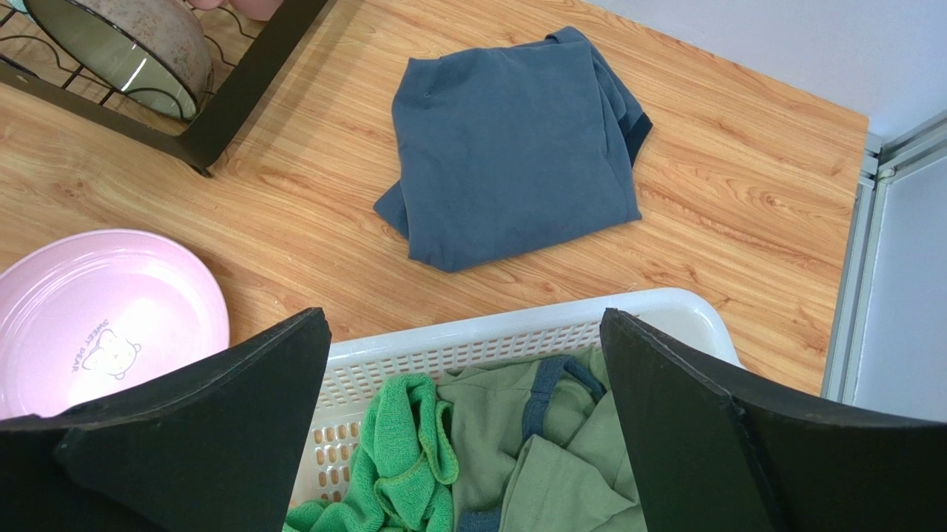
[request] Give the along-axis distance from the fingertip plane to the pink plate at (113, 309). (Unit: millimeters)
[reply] Close to 135 millimeters.
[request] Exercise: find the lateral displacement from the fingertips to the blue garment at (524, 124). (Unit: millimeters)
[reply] For the blue garment at (524, 124): 53 millimeters right.
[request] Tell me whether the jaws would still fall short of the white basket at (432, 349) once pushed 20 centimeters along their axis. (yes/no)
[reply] no
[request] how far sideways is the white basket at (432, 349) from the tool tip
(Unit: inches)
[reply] 1 inch left or so.
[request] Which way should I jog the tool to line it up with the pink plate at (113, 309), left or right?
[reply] left
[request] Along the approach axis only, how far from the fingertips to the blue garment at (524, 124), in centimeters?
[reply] Approx. 30 centimeters.
